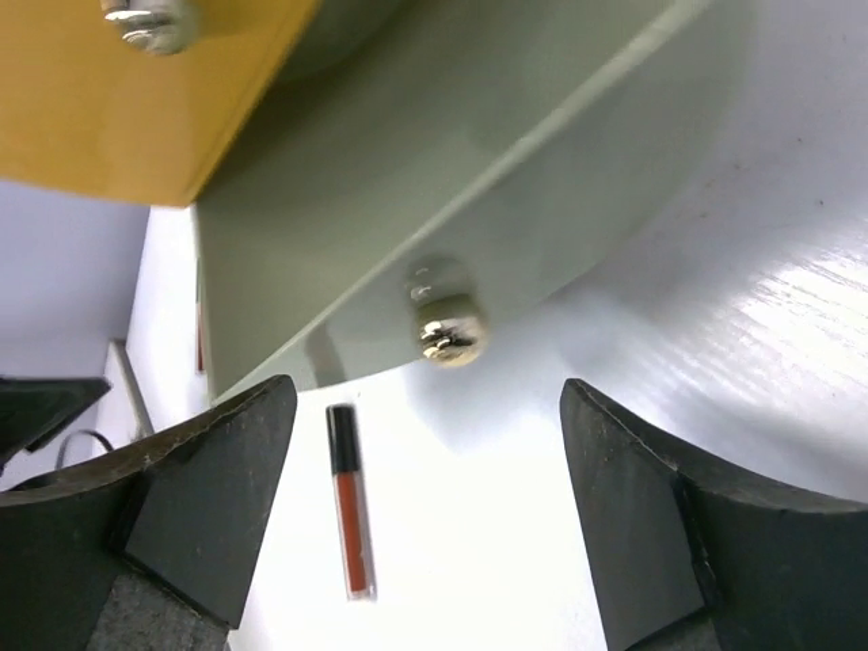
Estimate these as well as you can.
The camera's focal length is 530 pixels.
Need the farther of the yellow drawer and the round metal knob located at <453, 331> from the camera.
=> the yellow drawer
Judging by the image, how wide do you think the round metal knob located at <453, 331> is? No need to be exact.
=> 20 millimeters
